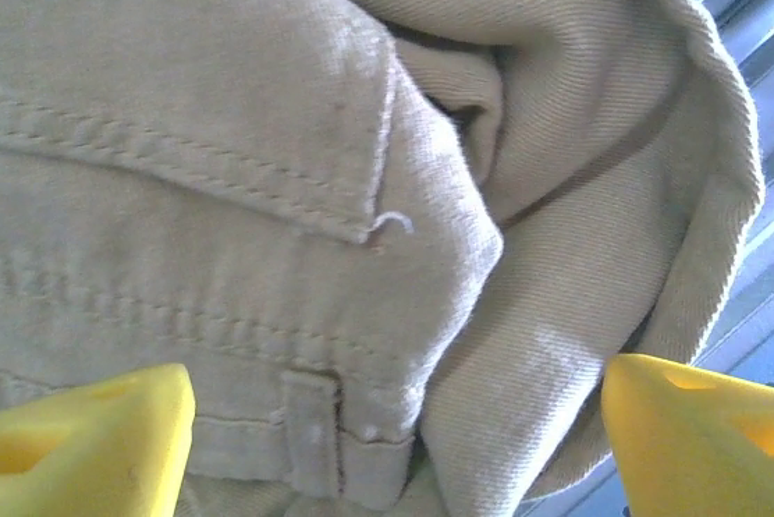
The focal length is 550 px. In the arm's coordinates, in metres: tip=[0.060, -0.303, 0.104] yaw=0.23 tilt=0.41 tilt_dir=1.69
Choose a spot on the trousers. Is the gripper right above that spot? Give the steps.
Trousers: at (213, 56)
Going straight down, the gripper lands at: (387, 336)
Offset right in the image ≈ -0.034 m
Offset up in the image ≈ 0.059 m
Image right, in the arm's axes = (cos(yaw), sin(yaw)) = (cos(0.23), sin(0.23)) = (0.974, 0.228)
Image up, in the arm's axes = (-sin(yaw), cos(yaw)) = (-0.228, 0.974)
Move = offset right × image right + offset up × image up = -0.034 × (0.974, 0.228) + 0.059 × (-0.228, 0.974) = (-0.047, 0.050) m
Target = tip + move = (0.060, -0.303) + (-0.047, 0.050) = (0.013, -0.253) m
Length of the move = √((-0.047)² + 0.050²) = 0.069 m
Lined up (within 0.02 m)? 0.069 ≥ 0.02, so no
